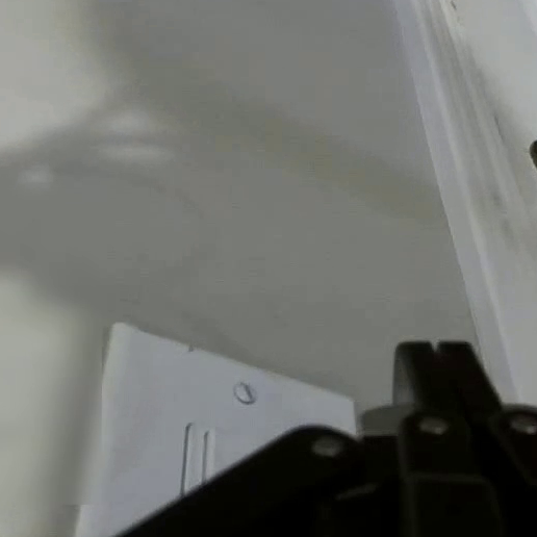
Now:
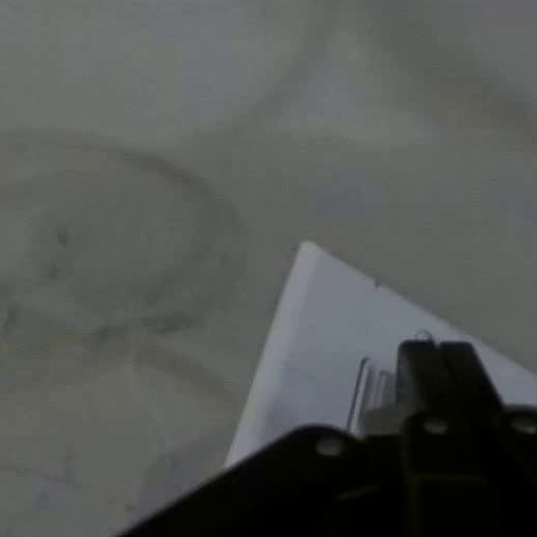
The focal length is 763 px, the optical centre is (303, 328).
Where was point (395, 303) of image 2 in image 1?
[211, 362]
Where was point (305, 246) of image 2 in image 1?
[114, 325]
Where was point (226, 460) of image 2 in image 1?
out of view
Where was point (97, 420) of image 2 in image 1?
out of view
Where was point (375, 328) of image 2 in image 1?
[193, 389]
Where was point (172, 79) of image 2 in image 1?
out of view
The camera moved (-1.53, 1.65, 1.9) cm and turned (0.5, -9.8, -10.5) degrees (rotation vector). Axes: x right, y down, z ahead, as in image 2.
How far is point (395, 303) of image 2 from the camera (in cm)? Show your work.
In image 1: (211, 362)
Lens distortion: small
With the camera's turn undone = (211, 362) rotated by (-0.5, 9.8, 10.5) degrees = (336, 363)
Shift in y = 363 − 303 = 60 px
Pixels from centre = 363 − 328 = 35 px
Depth = (focal length × move down − pixels from centre × move ahead) ÷ shift = (763 × 1.65 − 35 × 1.9) ÷ 60 = (1258.95 − 66.5) ÷ 60 = 1192.45 ÷ 60 = 19.9 cm
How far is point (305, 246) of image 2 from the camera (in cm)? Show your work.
In image 1: (114, 325)
Lens distortion: small
With the camera's turn undone = (114, 325) rotated by (-0.5, 9.8, 10.5) degrees = (250, 310)
Shift in y = 310 − 246 = 64 px
Pixels from centre = 310 − 328 = -18 px
Depth = (focal length × move down − pixels from centre × move ahead) ÷ shift = (763 × 1.65 − (-18) × 1.9) ÷ 64 = (1258.95 − (-34.2)) ÷ 64 = 1293.15 ÷ 64 = 20.2 cm
